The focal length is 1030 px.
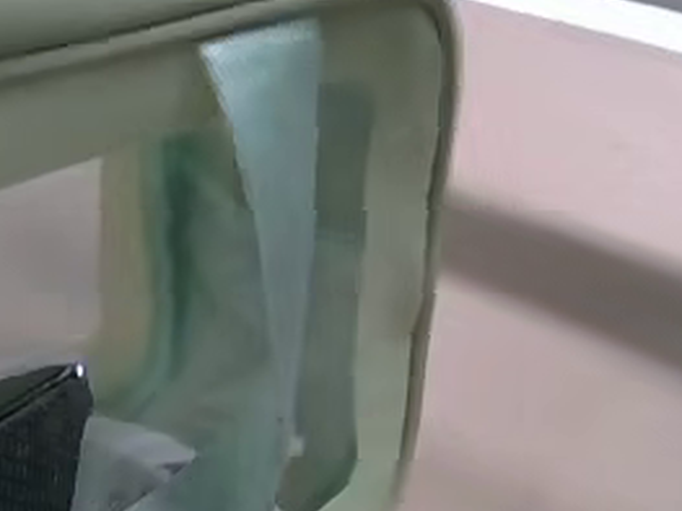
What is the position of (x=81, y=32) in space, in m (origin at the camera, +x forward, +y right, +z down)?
(0.148, -0.037, -0.032)

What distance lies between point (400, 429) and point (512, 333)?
0.11m

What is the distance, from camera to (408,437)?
0.853ft

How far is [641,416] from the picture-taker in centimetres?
32.1

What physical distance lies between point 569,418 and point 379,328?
4.14 inches

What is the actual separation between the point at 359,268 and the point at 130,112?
0.265 feet

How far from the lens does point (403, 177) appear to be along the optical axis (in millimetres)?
222

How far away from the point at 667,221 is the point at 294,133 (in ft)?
0.95

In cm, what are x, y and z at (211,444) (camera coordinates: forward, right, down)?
(24.3, -3.1, 4.5)

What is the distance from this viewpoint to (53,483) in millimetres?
91

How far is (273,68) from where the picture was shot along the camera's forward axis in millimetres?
177

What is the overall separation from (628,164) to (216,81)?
346 mm

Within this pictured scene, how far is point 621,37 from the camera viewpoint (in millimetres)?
646

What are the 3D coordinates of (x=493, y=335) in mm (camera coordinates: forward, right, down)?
(350, 53, 28)

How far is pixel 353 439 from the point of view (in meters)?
0.25

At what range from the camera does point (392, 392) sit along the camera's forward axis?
250 millimetres

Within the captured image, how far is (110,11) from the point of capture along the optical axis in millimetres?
151
